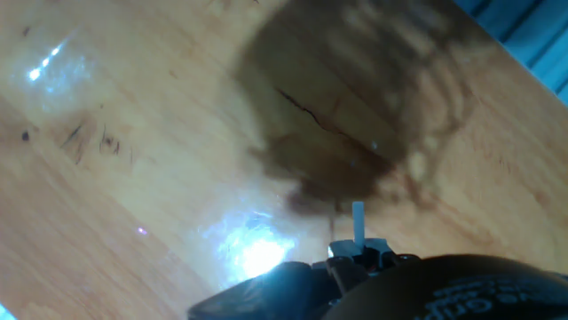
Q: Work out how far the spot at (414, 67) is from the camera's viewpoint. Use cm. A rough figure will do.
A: 48 centimetres from the camera.
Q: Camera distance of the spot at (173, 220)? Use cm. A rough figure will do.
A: Its depth is about 45 centimetres.
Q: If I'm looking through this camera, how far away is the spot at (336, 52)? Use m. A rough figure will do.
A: 0.47 metres or so.
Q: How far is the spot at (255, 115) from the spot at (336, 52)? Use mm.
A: Just about 121 millimetres.
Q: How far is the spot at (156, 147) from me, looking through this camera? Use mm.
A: Maybe 454 millimetres.
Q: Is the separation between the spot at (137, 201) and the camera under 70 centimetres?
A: yes
